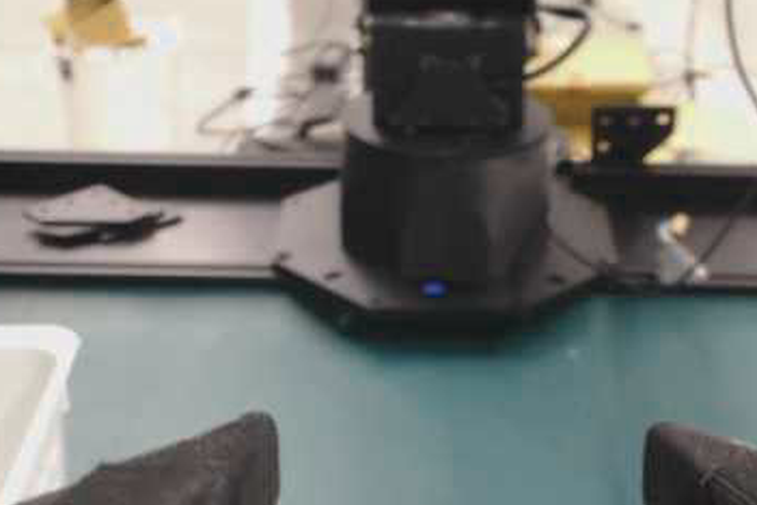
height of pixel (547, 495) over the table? It's 0.000 m up.
